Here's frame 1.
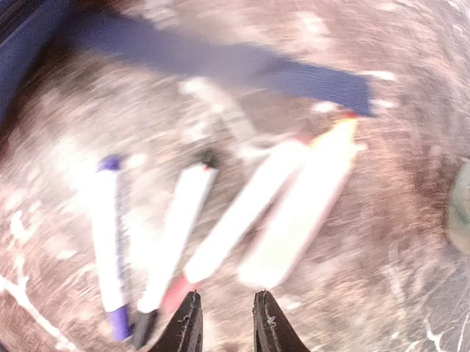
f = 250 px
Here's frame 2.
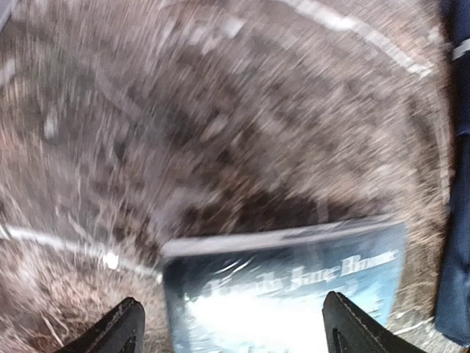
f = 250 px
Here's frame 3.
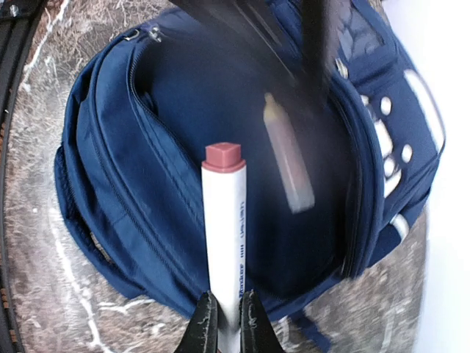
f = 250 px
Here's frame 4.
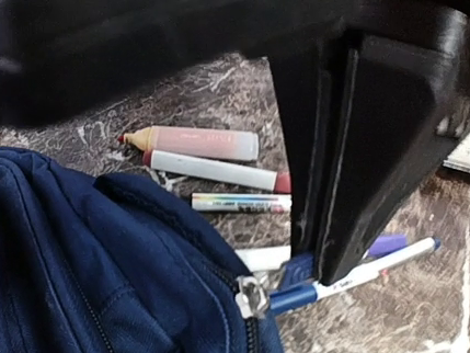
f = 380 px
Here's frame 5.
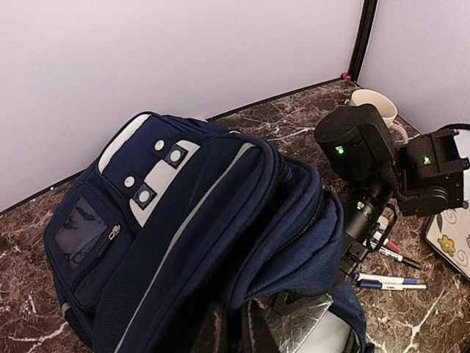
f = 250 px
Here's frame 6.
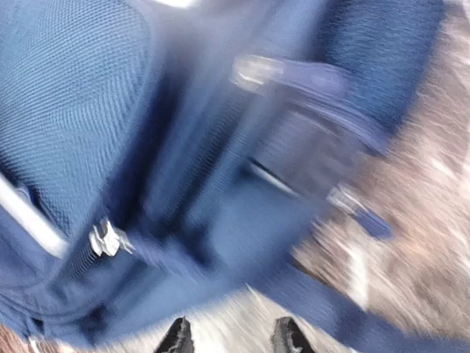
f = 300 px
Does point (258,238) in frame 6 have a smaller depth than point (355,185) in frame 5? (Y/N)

Y.

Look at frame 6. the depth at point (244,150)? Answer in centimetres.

11.4 cm.

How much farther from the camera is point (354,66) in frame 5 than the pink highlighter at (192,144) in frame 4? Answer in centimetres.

45.8 cm.

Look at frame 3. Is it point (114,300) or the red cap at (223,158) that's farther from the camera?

Point (114,300).

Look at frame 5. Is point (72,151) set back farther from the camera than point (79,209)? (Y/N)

Y.

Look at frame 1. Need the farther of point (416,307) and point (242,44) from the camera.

Point (416,307).

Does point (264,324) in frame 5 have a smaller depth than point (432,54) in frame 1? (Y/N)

Y.

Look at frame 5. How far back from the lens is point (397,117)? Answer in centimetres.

59.5 cm.

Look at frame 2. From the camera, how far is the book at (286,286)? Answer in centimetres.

11.5 cm.

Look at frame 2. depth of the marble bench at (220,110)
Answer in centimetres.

11.8 cm.

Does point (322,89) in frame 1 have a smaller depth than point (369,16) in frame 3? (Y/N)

Y.

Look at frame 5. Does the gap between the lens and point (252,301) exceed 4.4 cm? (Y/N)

Y.

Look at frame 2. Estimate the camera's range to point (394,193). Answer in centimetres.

14.9 cm.

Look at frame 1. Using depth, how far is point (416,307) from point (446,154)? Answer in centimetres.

12.6 cm.

